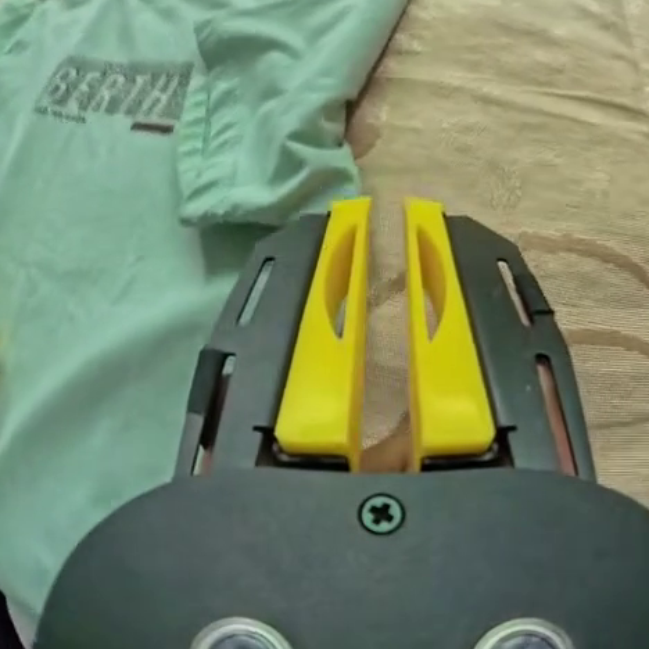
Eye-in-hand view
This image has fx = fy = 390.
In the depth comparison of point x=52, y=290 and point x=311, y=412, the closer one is point x=311, y=412.
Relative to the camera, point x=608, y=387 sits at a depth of 0.178 metres.
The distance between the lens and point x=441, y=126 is 0.214 metres.
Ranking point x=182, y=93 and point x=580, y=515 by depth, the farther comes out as point x=182, y=93.
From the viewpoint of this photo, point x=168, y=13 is 0.277 metres away.
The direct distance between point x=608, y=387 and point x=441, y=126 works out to 0.189 metres.
